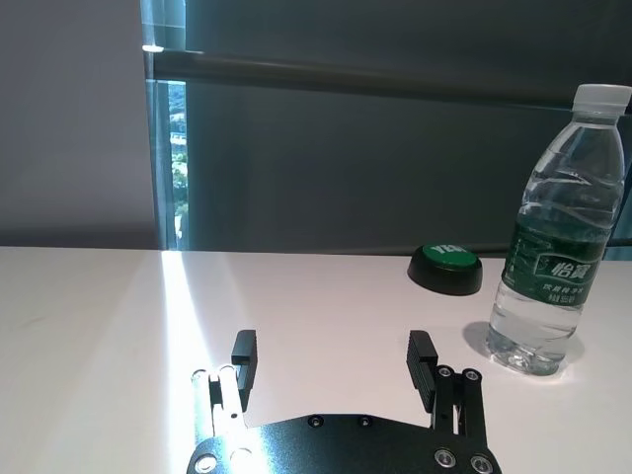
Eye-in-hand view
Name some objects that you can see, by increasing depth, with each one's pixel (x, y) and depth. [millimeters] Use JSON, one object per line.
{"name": "clear plastic water bottle", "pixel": [572, 197], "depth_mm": 269}
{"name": "green and black button", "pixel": [450, 270], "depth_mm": 436}
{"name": "dark roller blind", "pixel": [270, 170], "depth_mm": 951}

